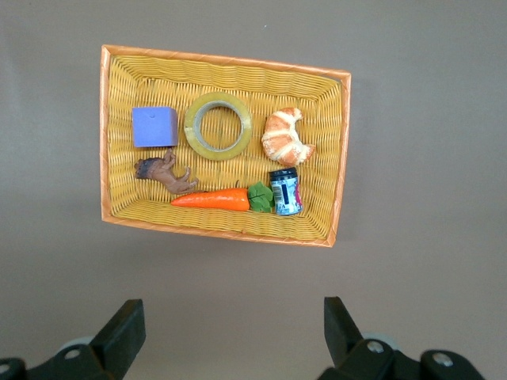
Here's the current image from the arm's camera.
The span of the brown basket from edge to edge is 39.9 cm.
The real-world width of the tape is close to 11.2 cm.
